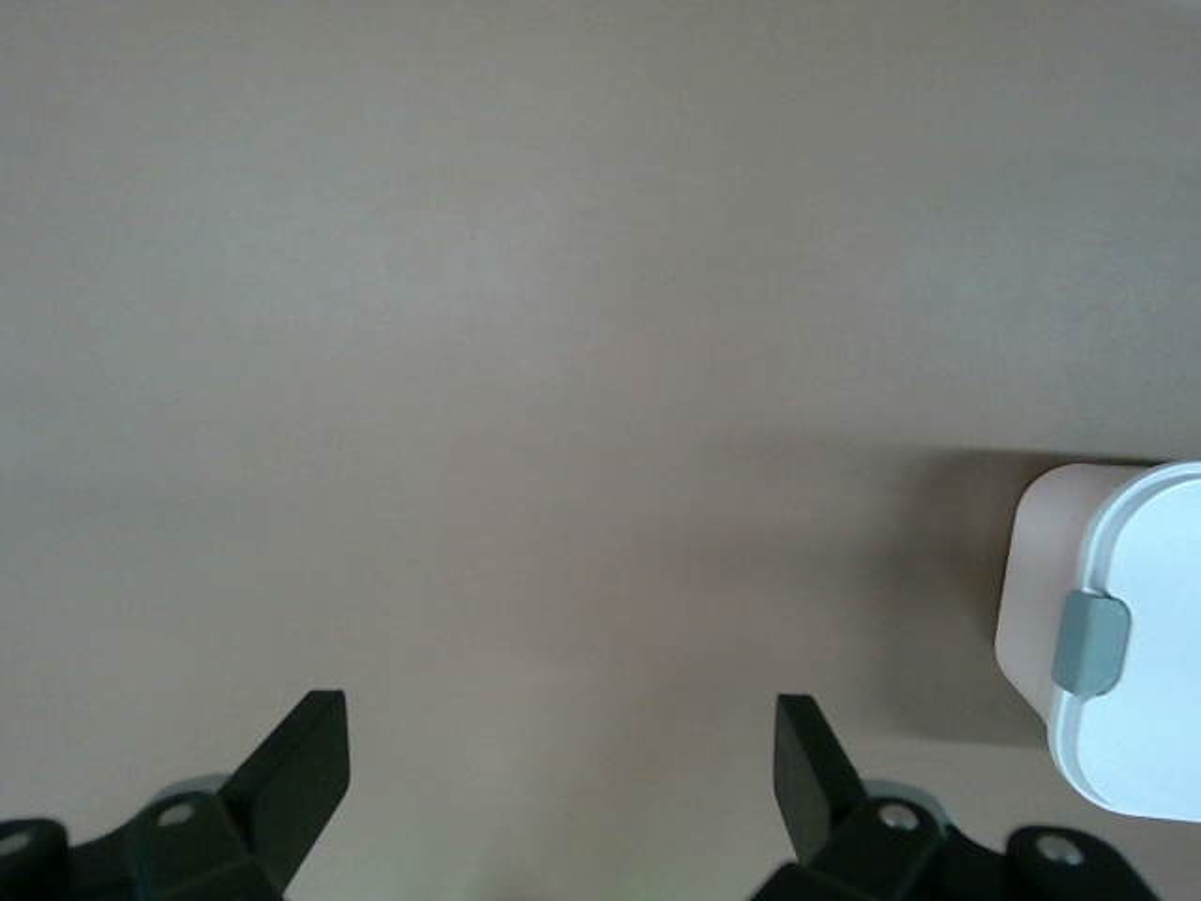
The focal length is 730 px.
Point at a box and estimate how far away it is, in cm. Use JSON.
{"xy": [1119, 646], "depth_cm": 44.8}
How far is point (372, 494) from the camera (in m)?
0.613
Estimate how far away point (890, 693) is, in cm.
62.6
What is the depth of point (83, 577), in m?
0.632
